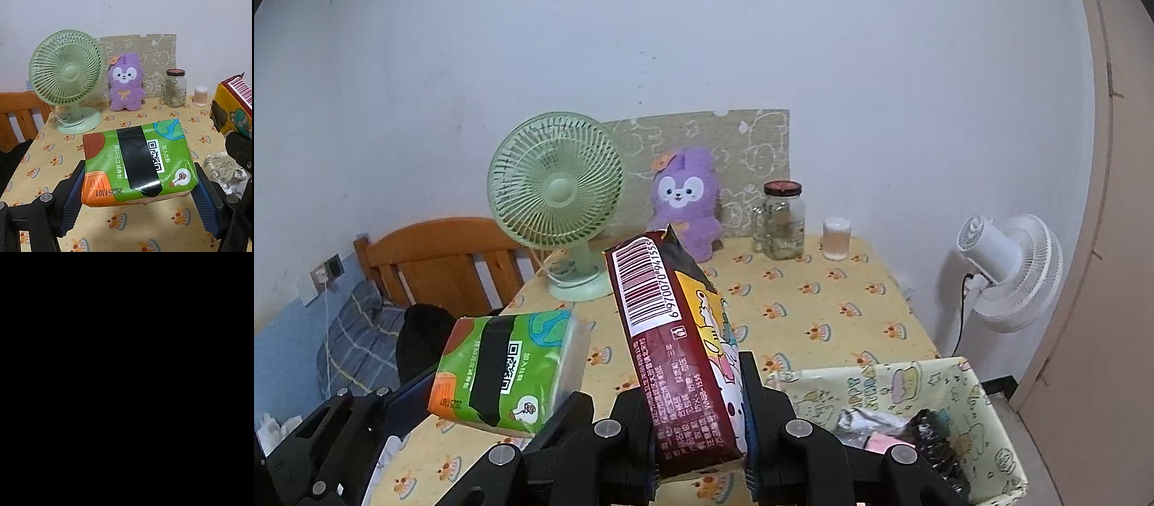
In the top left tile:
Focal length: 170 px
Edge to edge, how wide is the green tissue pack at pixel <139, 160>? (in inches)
2.6 inches

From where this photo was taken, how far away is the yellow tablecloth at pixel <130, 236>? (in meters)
0.250 meters

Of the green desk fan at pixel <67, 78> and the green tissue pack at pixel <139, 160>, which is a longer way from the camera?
the green desk fan

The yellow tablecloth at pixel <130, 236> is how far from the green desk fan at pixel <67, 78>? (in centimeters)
39.6 centimeters

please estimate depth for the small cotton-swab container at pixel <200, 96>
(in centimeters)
66.8 centimeters

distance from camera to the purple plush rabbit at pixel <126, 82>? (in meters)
0.638 meters

